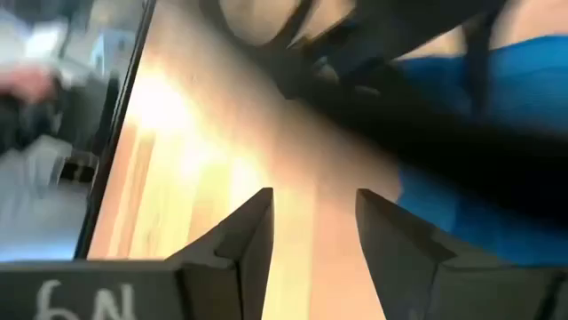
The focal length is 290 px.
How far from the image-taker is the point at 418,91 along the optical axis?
0.216 meters

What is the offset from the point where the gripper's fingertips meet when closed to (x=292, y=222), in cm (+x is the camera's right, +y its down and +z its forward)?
(-0.2, 3.4, 13.4)

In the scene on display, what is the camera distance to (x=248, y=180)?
280 mm

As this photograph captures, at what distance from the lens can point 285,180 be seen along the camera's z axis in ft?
0.848

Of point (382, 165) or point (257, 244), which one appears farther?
point (382, 165)

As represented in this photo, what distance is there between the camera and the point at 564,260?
6.13 inches

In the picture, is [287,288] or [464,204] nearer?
[464,204]

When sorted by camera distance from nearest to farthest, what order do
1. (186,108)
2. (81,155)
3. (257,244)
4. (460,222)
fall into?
(257,244) < (460,222) < (186,108) < (81,155)

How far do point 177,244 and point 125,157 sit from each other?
171 millimetres

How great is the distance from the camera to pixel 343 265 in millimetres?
213

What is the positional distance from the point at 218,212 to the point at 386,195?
161mm

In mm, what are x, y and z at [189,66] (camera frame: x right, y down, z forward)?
(-124, -127, 385)

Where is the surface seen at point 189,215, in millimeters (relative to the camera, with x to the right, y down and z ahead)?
(-98, 58, 305)

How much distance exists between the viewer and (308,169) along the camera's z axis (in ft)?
0.822

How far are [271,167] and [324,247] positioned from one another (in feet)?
0.290

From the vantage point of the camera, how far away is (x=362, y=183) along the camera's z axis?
223mm

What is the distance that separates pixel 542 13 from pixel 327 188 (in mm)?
192

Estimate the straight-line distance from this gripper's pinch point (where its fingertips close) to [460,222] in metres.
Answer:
0.130

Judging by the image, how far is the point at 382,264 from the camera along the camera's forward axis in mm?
84

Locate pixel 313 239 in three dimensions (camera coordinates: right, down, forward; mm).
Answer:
(25, 63, 230)

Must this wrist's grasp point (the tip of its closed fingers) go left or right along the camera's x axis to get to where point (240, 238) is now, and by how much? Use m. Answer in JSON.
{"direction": "left", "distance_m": 0.021}

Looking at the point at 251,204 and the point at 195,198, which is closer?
the point at 251,204

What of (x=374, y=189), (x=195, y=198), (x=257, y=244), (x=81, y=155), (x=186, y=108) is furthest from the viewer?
(x=81, y=155)

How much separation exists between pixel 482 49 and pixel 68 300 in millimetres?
220

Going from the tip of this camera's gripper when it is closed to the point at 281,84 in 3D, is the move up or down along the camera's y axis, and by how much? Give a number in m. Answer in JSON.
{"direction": "up", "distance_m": 0.069}

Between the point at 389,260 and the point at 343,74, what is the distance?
0.419ft

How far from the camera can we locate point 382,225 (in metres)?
0.083
